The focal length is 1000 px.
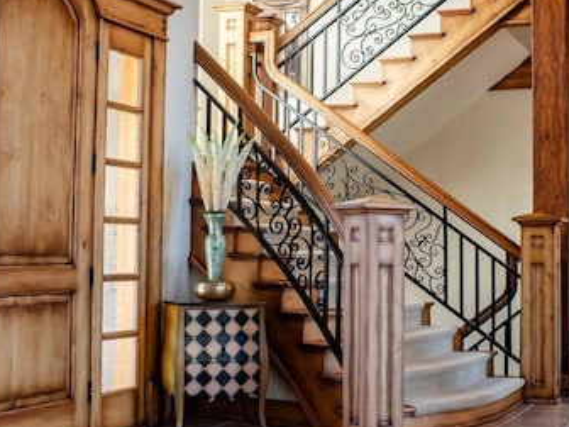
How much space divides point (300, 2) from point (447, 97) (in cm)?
224

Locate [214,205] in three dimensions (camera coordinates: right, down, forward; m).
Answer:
(-0.36, -0.04, 5.20)

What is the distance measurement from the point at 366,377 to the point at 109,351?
4.24 ft

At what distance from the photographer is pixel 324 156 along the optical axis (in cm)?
732

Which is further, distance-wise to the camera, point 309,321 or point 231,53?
point 231,53

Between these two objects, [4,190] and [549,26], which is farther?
[549,26]

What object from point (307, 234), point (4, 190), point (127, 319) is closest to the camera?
point (4, 190)

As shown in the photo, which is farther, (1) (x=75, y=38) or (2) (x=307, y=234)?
(2) (x=307, y=234)

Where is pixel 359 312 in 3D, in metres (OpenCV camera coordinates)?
(0.35, 0.46, 4.68)

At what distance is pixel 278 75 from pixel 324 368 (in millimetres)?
2897

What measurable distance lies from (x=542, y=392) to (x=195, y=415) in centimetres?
223

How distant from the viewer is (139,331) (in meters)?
5.18

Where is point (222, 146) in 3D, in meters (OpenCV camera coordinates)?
(-0.32, -0.35, 5.25)

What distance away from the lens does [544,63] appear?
21.9ft

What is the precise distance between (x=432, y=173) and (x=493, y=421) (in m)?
4.07

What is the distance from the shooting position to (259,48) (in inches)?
297

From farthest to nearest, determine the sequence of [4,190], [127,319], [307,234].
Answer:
[307,234], [127,319], [4,190]

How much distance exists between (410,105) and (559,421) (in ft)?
10.6

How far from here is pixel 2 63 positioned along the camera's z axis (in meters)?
4.34

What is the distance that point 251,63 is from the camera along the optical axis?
7548mm

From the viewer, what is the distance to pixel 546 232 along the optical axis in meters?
6.24

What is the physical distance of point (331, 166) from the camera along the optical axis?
7.90m

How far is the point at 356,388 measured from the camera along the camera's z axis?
4712 millimetres
